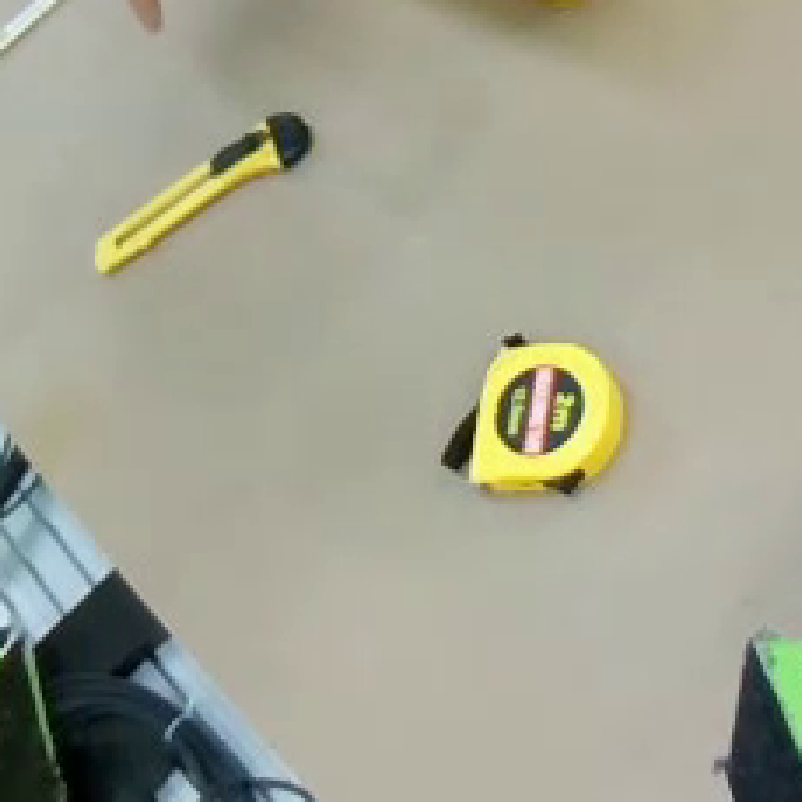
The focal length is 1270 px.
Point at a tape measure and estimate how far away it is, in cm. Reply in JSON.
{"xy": [541, 411], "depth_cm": 50.2}
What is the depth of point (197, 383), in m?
0.635
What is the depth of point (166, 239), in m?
0.696
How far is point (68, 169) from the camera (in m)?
0.772
